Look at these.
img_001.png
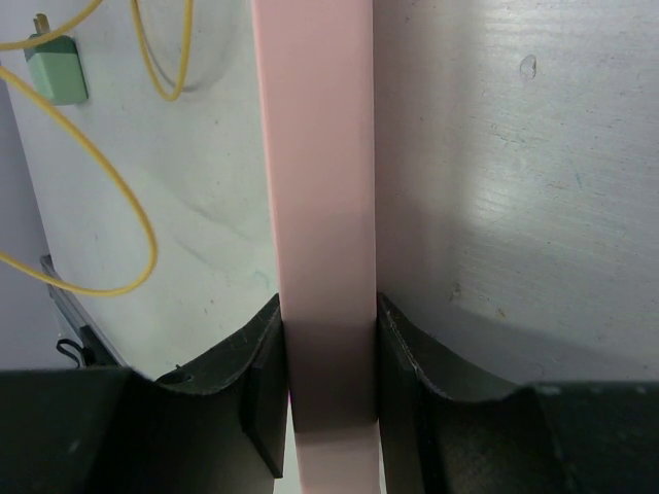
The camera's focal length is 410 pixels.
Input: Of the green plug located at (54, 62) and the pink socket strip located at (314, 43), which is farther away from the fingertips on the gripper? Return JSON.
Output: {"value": "green plug"}
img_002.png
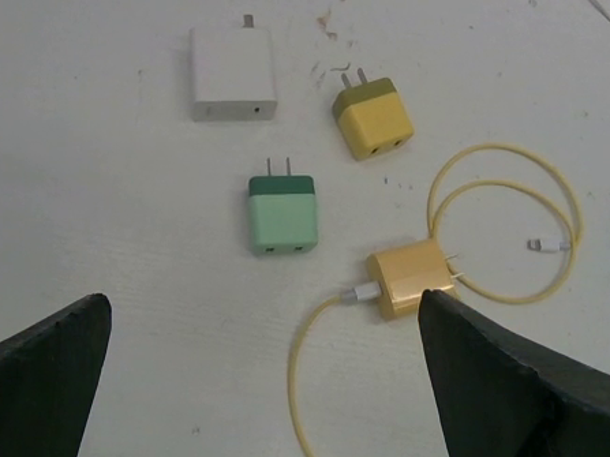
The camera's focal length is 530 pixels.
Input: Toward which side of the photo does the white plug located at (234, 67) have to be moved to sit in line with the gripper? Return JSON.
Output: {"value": "right"}
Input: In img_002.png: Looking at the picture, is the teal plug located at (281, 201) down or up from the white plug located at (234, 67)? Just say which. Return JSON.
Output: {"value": "down"}
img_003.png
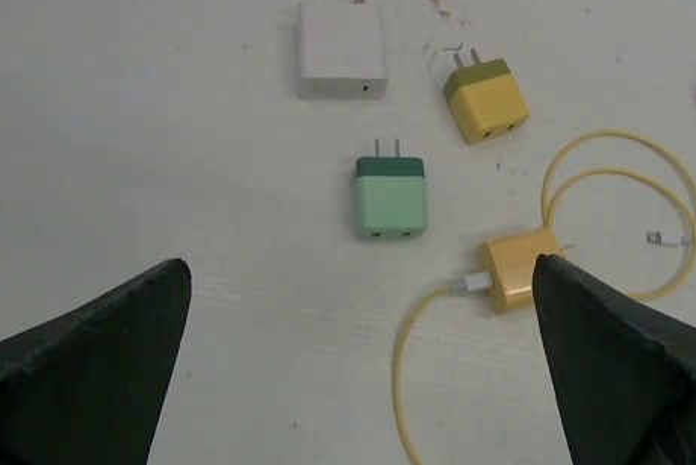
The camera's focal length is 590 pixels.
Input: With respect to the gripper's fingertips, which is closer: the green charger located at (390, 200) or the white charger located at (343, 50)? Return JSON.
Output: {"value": "green charger"}
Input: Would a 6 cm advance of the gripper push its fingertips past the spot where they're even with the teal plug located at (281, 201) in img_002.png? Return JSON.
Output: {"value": false}
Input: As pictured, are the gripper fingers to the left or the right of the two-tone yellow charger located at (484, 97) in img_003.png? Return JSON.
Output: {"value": "left"}
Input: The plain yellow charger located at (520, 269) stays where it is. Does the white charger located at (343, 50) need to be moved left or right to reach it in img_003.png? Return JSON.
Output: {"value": "right"}
